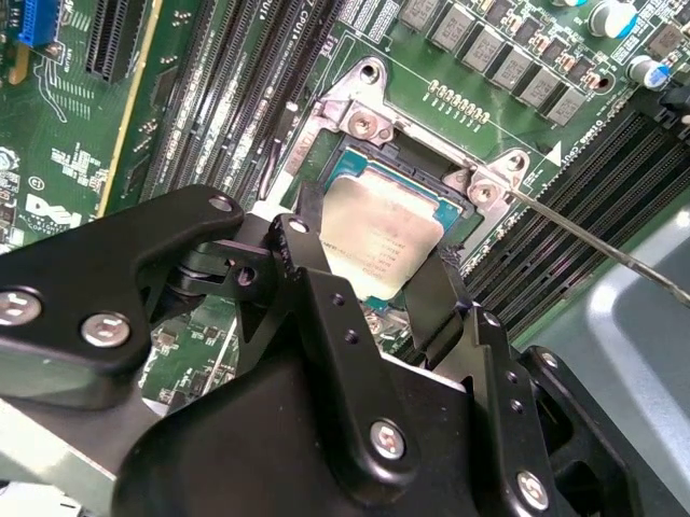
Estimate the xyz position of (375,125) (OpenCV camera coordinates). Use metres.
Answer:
(0.010, -0.039, 0.128)

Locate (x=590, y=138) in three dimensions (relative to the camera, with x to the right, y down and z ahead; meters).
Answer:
(0.079, -0.038, 0.135)

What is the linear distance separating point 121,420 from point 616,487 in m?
0.092

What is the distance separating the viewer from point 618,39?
0.118m

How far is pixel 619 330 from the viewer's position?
0.512 ft

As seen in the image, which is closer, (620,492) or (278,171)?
(620,492)

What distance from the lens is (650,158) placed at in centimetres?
13.5

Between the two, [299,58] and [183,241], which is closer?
[183,241]

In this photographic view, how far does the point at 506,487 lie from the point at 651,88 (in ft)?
0.389

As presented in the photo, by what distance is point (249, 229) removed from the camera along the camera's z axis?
11.1 centimetres

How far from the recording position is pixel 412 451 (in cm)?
6.2

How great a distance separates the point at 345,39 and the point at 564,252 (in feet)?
0.356

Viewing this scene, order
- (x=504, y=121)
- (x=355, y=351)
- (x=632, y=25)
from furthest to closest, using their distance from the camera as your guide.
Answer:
(x=504, y=121), (x=632, y=25), (x=355, y=351)

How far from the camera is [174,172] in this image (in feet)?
0.463

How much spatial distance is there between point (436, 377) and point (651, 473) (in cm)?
4.8

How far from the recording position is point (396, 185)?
0.139 metres

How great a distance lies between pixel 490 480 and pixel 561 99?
0.105m

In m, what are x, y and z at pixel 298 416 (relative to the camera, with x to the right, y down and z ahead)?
(-0.007, 0.025, 0.066)

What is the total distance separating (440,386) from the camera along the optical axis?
9.0 cm

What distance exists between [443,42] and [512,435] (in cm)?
9.7

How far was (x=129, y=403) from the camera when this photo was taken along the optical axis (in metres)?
0.063

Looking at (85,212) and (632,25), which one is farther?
(85,212)

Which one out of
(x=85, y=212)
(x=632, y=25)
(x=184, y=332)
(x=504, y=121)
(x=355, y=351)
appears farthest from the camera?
(x=184, y=332)
